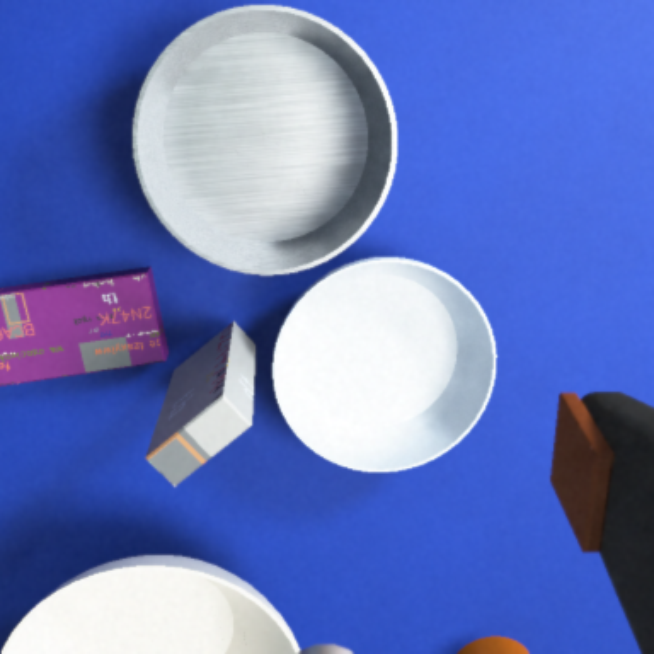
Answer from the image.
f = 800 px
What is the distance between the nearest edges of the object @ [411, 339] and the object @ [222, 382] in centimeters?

0.8

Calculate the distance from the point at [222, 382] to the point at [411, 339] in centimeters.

11.1

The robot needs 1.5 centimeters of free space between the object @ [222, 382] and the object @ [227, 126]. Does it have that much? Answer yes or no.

Yes

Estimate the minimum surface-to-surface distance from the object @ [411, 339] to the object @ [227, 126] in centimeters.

1.0

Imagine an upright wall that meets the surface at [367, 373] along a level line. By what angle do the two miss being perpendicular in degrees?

0

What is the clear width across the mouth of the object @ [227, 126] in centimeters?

9.8

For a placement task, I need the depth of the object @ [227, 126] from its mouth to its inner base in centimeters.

3.5

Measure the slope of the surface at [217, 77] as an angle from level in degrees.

0

